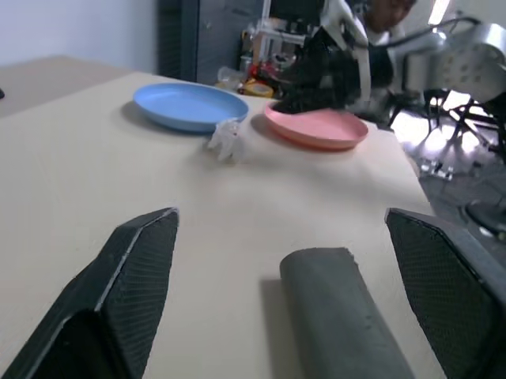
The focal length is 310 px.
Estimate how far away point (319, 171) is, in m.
0.443
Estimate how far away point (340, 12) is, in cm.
31.5
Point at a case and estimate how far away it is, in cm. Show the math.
Pixel: (340, 315)
Endpoints: (293, 329), (378, 309)
Size in the image = sqrt((378 - 293)**2 + (329 - 309)**2) = 87 px
Physical size ~ 5.7 cm
Distance from the camera = focal length * physical size / size in the image = 310 * 5.7 / 87 = 20.3 cm
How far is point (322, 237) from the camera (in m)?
0.316
